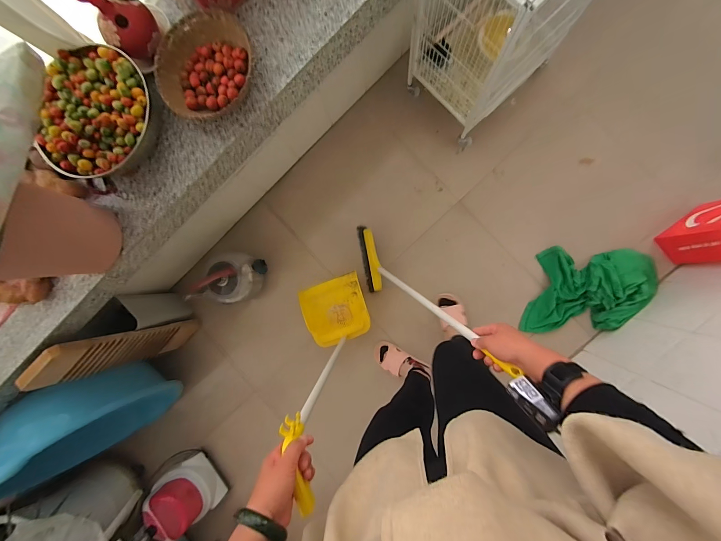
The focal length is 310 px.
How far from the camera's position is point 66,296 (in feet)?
2.66

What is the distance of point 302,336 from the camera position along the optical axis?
144.8 cm

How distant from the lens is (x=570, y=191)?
126.3 cm

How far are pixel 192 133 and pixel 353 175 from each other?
2.310ft

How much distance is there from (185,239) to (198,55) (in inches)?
26.89

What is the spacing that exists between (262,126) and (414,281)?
2.743 ft

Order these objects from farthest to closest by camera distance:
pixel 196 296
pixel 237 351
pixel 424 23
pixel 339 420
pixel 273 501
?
pixel 237 351
pixel 196 296
pixel 339 420
pixel 424 23
pixel 273 501

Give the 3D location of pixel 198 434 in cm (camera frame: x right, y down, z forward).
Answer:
(-73.1, 73.8, 138.6)

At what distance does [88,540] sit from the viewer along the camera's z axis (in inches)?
33.90

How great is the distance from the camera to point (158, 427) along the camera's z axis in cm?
135.3

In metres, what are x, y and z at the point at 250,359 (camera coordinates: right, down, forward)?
(-0.517, 0.420, 1.450)

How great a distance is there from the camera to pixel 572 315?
1.20m

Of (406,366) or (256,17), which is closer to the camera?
(256,17)

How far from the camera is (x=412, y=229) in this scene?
1.30m

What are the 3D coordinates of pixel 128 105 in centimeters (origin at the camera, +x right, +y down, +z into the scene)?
(-52.4, -37.3, 69.5)

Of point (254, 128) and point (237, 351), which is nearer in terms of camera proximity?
point (254, 128)

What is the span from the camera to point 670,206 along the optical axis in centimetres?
117.7

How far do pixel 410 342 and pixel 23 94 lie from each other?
123.8 cm

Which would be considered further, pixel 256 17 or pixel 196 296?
pixel 196 296

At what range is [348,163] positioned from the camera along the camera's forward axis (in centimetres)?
134.1

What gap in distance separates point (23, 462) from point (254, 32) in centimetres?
137.1

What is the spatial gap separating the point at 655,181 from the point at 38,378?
2142mm

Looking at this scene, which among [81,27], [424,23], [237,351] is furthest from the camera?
[237,351]
